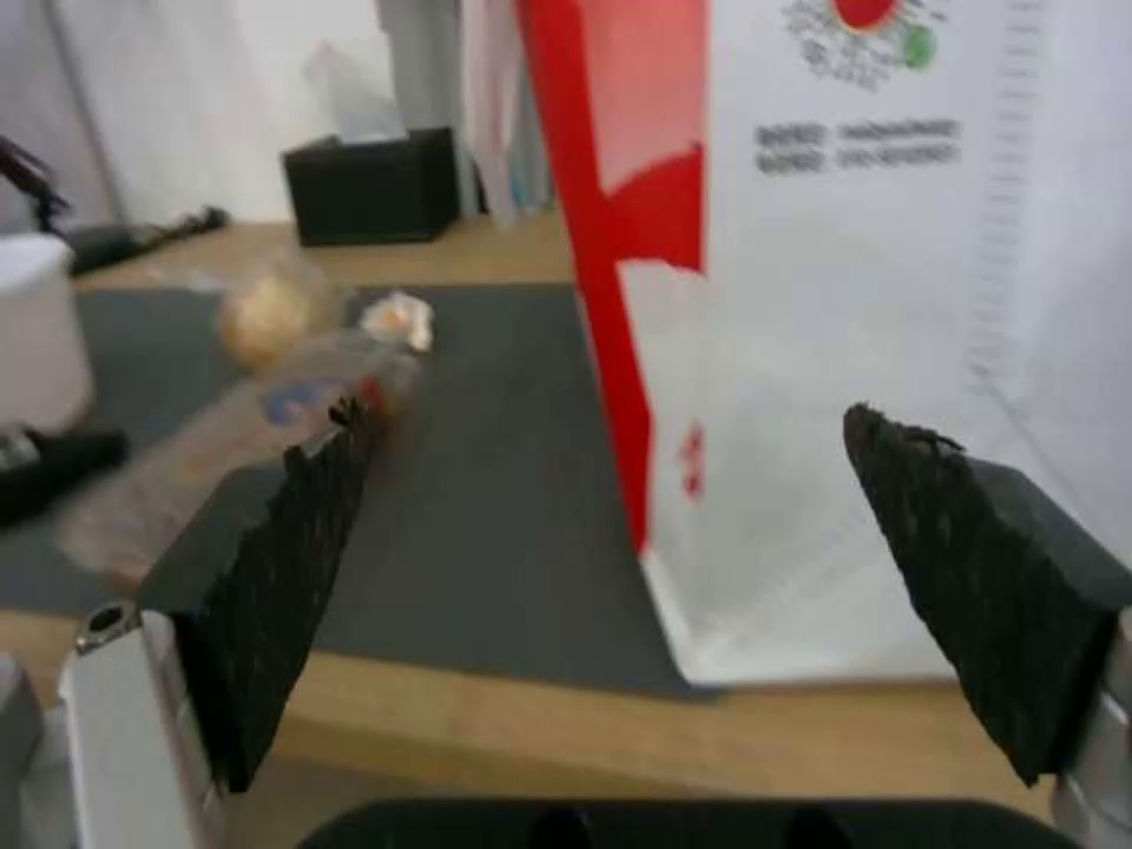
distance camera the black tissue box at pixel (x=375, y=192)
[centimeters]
About 76.3 cm
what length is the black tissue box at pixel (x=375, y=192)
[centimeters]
About 22.5 cm
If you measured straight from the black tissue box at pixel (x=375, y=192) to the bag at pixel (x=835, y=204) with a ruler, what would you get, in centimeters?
About 69.9 cm
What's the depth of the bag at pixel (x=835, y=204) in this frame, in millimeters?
About 175 mm
